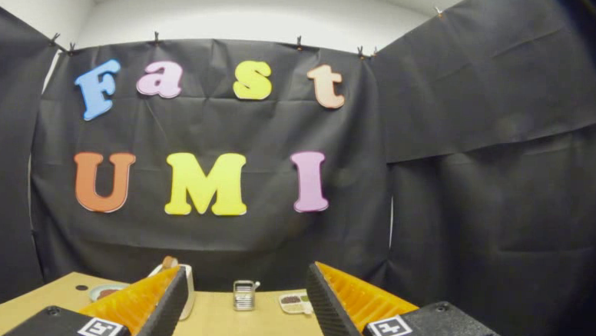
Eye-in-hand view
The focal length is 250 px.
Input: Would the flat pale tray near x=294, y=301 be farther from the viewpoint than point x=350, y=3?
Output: no
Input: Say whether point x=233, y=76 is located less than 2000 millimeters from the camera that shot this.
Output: yes
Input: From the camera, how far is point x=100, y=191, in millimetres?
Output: Maybe 864 millimeters.
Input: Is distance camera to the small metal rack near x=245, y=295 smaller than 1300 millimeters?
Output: yes
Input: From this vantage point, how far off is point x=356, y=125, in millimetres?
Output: It's roughly 1232 millimeters from the lens.
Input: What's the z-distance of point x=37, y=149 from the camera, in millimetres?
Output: 773 millimeters or so.
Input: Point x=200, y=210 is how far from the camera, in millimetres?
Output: About 961 millimeters.
